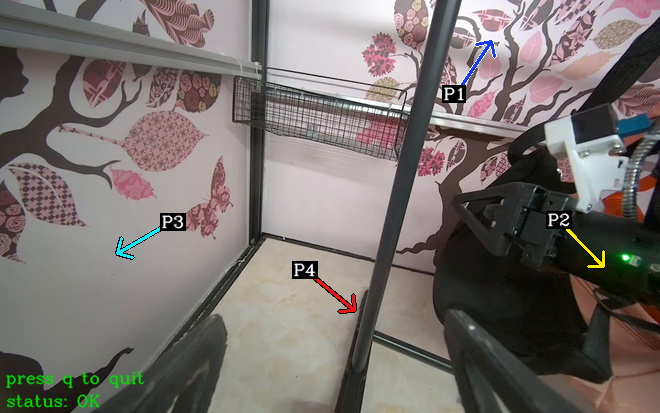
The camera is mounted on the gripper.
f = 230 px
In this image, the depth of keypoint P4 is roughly fifty-four centimetres.
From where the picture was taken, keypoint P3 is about thirty-three centimetres away.
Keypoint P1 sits fifty-two centimetres from the camera.
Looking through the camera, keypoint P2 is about eighteen centimetres away.
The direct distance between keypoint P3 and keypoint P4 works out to forty-five centimetres.
